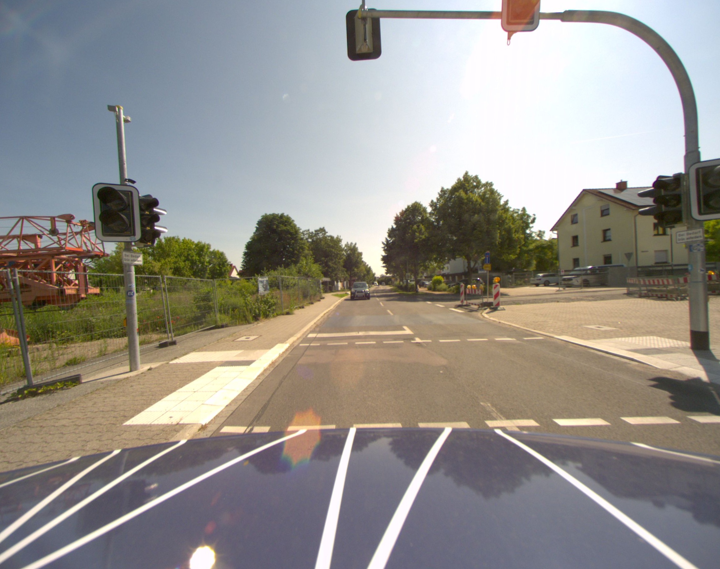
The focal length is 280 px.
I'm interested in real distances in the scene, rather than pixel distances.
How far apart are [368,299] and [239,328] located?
16.3 metres

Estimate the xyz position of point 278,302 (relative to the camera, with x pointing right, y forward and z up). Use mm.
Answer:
(-4365, 14796, -946)

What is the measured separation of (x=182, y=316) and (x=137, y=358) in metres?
6.37

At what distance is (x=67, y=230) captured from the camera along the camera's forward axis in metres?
7.64

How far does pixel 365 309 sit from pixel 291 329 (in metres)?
7.12

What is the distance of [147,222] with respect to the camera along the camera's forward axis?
5.10 m

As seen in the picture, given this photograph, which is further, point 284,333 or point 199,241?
point 199,241

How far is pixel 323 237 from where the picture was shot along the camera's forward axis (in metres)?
58.7

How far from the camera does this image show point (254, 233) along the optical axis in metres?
51.0

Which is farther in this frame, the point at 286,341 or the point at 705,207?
the point at 286,341

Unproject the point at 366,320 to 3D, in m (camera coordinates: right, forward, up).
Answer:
(0.23, 12.10, -1.53)

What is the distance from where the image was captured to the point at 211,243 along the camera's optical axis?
200ft

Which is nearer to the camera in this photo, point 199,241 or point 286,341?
point 286,341

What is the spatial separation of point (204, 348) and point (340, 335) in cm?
382

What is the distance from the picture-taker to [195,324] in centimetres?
1263

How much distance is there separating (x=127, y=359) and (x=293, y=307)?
897cm

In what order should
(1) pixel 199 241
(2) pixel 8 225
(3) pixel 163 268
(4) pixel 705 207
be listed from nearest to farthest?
1. (4) pixel 705 207
2. (2) pixel 8 225
3. (3) pixel 163 268
4. (1) pixel 199 241

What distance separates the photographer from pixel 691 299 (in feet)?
45.8

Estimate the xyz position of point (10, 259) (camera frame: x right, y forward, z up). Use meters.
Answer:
(-9.82, 7.67, 0.70)

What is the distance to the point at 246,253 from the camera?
198 feet

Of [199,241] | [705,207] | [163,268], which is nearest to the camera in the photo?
[705,207]

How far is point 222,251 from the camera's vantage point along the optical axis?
211 feet

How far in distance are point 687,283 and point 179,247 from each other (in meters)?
65.8
